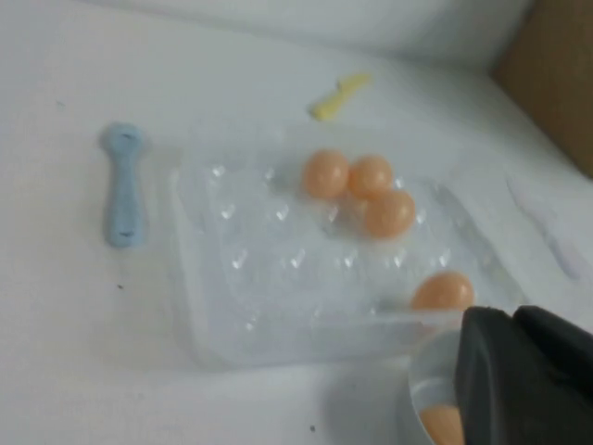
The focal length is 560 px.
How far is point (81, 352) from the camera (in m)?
0.343
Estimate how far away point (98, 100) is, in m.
0.533
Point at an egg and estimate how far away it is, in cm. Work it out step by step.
Position in the image: (326, 171)
Opposite edges: (326, 149), (326, 197)
Size in the image = 197 − 149 = 48 px
True size ≈ 4.5 cm
Distance = focal length × true size ÷ size in the image = 560 × 4.5 ÷ 48 = 52.5 cm
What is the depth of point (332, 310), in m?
0.415
